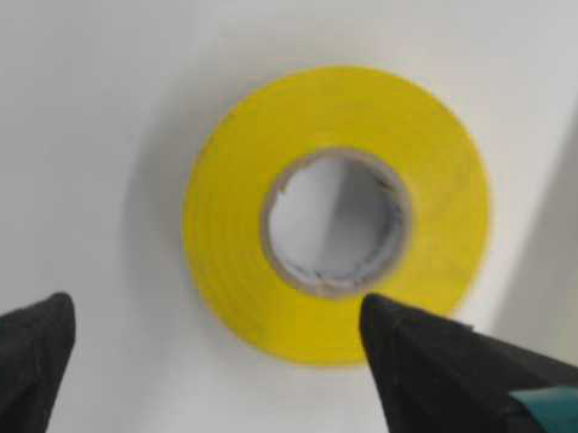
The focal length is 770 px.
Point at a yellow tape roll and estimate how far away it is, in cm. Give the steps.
Position in the image: (356, 110)
Edge pixels: (199, 287), (468, 136)
Size in pixels = √((468 - 199)² + (287 - 136)²) = 308 px
True size ≈ 7.1 cm
Distance = focal length · true size / size in pixels = 770 · 7.1 / 308 = 17.8 cm
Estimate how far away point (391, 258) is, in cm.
18.7
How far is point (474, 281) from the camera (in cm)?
18.5
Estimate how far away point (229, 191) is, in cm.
18.0
